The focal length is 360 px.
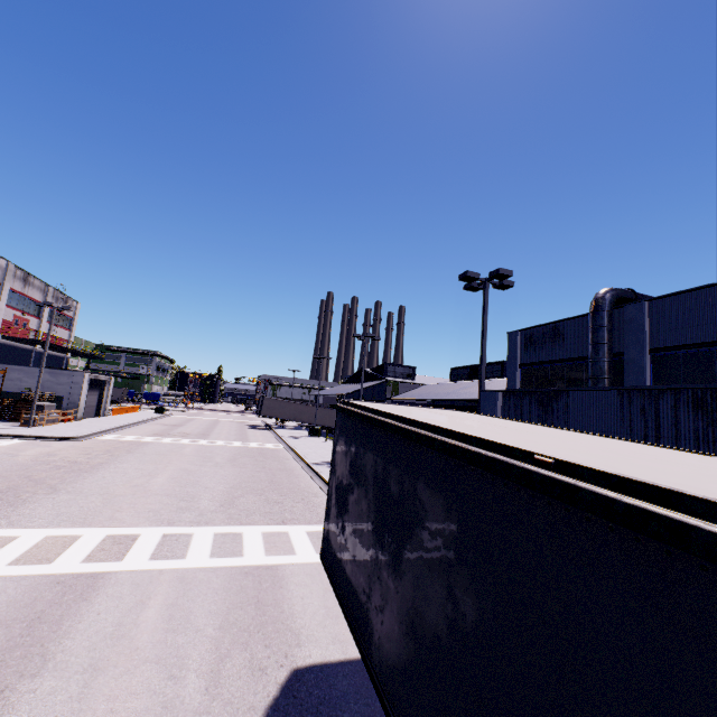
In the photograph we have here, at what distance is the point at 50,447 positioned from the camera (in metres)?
22.1

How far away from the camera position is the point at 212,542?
1015 cm

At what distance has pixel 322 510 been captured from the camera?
14.2 m

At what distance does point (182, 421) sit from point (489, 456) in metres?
54.1

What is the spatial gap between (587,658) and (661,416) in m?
8.95

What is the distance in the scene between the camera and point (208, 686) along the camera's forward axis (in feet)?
16.9

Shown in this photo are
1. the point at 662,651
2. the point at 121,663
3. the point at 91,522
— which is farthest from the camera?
the point at 91,522

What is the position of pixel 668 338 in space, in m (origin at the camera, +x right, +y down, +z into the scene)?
(13.53, -0.86, 15.66)

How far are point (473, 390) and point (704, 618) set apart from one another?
34.4 metres

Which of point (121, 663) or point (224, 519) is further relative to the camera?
point (224, 519)

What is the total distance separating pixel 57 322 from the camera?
45.3m

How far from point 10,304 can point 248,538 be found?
42.9 metres

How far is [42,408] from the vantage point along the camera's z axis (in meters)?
29.9

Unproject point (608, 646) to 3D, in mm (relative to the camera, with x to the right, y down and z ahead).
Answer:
(1150, 1325, 1646)

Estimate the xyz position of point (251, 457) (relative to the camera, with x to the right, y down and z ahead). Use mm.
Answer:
(-7522, 6970, 25203)

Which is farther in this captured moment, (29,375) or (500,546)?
(29,375)

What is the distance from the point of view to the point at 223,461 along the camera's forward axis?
22.9 metres

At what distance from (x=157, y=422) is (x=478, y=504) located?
49885 millimetres

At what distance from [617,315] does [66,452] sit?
31341 mm

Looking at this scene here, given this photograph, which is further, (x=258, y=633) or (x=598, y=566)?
(x=258, y=633)

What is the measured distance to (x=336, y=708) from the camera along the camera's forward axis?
4.98 metres

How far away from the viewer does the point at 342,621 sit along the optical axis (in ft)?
23.0

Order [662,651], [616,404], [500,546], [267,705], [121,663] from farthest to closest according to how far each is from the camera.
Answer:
[616,404] > [121,663] > [267,705] > [500,546] > [662,651]
